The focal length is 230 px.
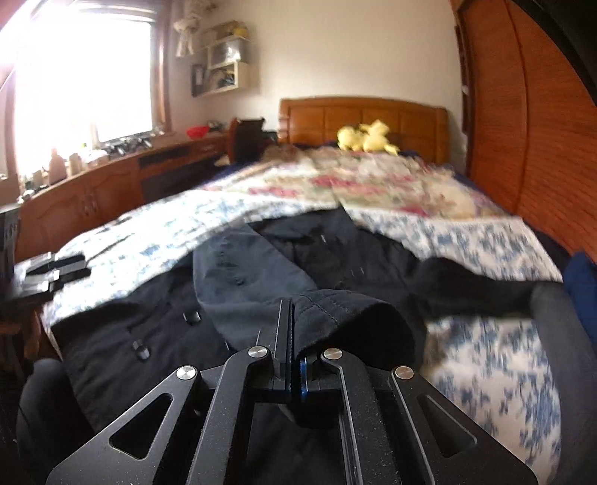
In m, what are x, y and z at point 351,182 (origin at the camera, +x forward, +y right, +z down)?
(1.034, 0.280, -0.305)

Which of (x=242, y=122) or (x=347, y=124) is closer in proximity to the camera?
(x=242, y=122)

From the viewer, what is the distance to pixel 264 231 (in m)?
0.542

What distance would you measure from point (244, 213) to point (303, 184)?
1.286 feet

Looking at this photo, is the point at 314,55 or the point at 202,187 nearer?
the point at 202,187

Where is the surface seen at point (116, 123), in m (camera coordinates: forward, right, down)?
(1.229, -1.405, -0.988)

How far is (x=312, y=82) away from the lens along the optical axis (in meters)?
1.636

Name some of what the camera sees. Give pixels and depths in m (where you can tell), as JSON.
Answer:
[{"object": "wooden dresser", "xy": [93, 194]}, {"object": "coat", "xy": [157, 335], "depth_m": 0.258}, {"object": "folded sleeve", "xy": [335, 313]}]

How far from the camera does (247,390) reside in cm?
6.0

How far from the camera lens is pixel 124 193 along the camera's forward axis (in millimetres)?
1063

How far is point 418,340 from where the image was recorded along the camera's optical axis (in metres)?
0.241

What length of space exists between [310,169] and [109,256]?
43.16 inches

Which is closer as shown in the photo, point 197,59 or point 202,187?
point 202,187

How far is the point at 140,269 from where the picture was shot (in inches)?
17.21

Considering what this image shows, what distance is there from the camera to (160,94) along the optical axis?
145.7 centimetres

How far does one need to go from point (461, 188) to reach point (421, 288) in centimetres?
69.8

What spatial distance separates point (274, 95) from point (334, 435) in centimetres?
229.9

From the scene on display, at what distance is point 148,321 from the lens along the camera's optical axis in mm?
279
